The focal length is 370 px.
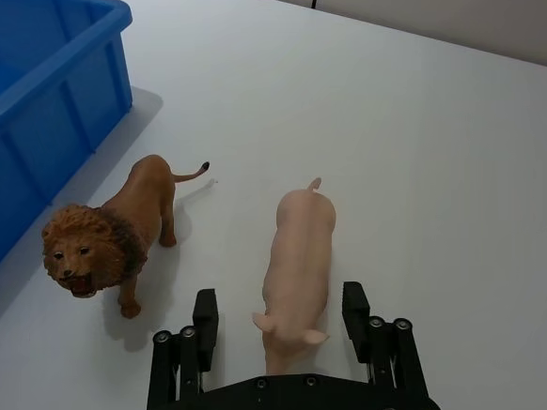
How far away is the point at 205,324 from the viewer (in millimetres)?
153

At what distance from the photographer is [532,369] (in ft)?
0.620

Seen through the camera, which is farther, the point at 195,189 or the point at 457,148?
the point at 457,148

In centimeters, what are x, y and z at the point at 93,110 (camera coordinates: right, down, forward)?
(-11.3, -6.0, 23.0)

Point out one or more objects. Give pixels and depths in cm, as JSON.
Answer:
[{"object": "box", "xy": [55, 103], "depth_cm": 19.4}, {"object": "pig doll", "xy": [299, 248], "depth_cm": 17.1}, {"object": "lion doll", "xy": [112, 235], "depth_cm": 13.7}, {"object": "tabletop", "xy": [421, 149], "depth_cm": 28.7}]

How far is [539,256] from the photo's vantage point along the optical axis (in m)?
0.234

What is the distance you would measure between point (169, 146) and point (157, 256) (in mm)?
89

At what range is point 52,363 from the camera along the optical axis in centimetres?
16.4

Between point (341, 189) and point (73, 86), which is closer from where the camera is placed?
point (73, 86)

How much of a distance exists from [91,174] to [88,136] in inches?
0.93

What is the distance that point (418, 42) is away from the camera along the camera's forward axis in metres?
0.399

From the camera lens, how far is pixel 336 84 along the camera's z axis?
33.2 centimetres

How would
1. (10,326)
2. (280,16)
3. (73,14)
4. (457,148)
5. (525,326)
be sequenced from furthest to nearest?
(280,16), (457,148), (73,14), (525,326), (10,326)

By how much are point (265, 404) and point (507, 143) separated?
300 mm

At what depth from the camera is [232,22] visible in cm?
38.3

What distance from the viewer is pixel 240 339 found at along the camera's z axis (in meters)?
0.181

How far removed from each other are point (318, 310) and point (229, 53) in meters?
0.268

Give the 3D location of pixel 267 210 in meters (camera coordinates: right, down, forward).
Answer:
(-0.004, 0.004, 0.232)
